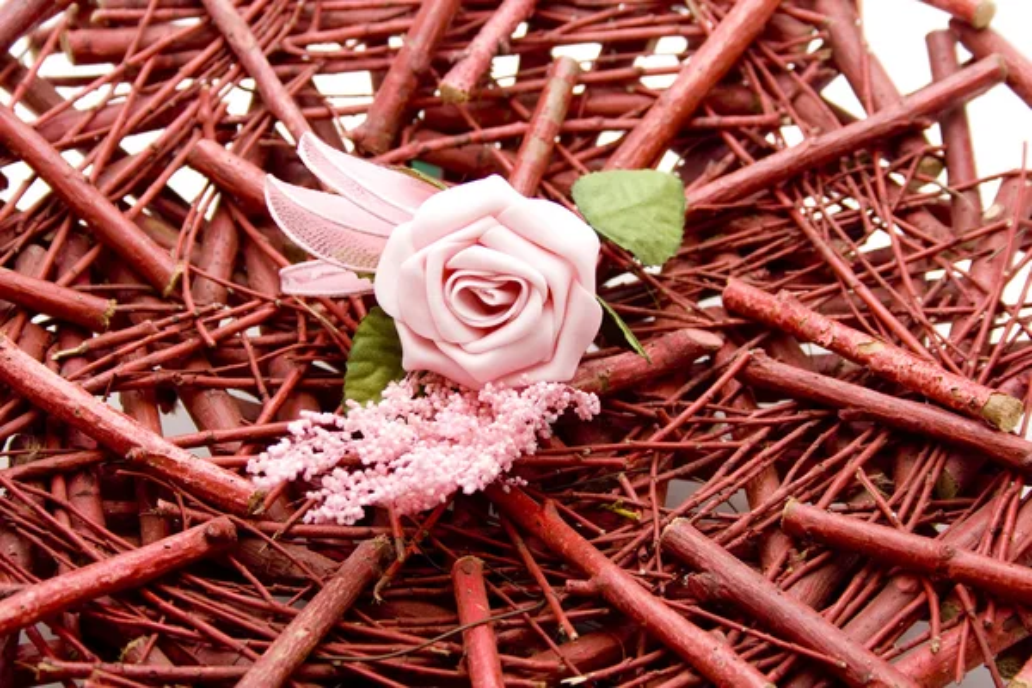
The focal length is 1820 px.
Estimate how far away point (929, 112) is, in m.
0.514
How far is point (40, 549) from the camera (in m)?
0.443
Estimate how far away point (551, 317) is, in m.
0.421
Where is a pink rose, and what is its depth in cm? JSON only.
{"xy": [449, 267], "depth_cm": 41.7}
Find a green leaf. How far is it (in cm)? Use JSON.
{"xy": [635, 210], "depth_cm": 48.0}
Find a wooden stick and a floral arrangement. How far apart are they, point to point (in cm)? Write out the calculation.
Wooden stick: pixel (850, 136), depth ~ 50.9 cm
Floral arrangement: pixel (449, 320), depth ~ 41.9 cm
Difference across the image ~ 12.1 cm
Depth difference = 50.9 - 41.9 = 9.0 cm
Straight-line distance = sqrt(difference across the image**2 + depth difference**2) = sqrt(12.1**2 + 9.0**2) = 15.1 cm
